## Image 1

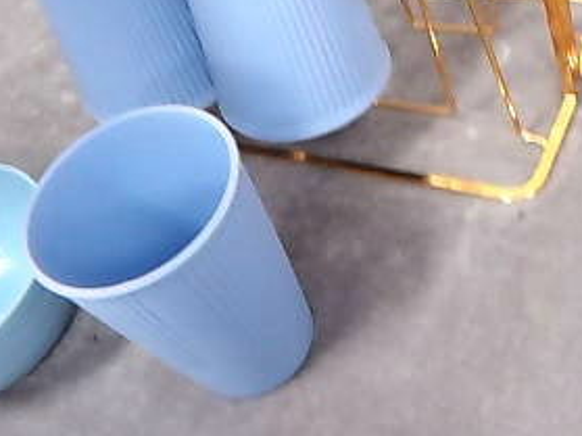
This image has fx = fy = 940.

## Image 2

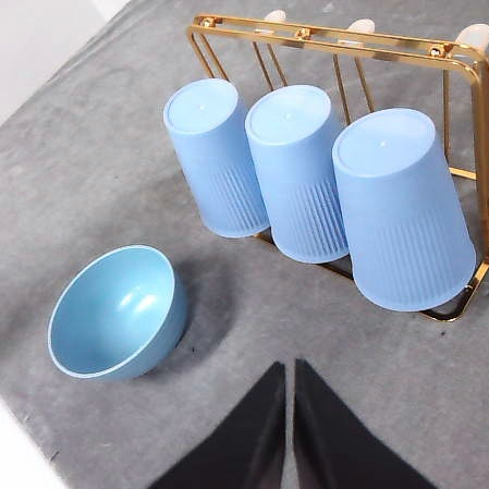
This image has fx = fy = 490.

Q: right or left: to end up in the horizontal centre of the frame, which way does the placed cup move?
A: left
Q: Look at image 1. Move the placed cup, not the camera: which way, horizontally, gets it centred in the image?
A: right
